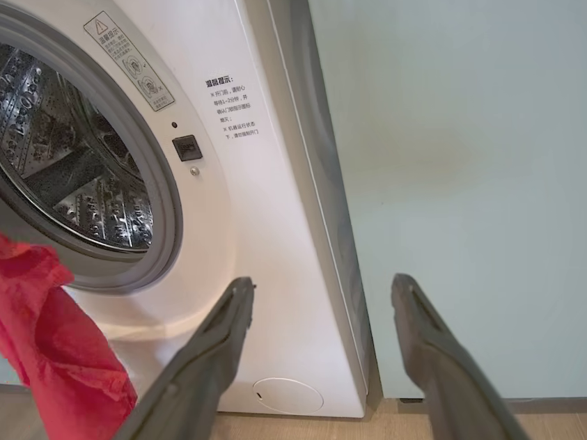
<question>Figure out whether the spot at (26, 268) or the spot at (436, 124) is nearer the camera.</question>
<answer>spot at (436, 124)</answer>
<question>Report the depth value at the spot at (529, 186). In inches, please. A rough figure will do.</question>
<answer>10</answer>
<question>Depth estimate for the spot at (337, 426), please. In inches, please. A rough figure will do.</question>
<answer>21</answer>
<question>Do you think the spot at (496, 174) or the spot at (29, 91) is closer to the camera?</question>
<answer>spot at (496, 174)</answer>
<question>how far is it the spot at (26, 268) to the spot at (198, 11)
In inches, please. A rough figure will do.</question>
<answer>11</answer>
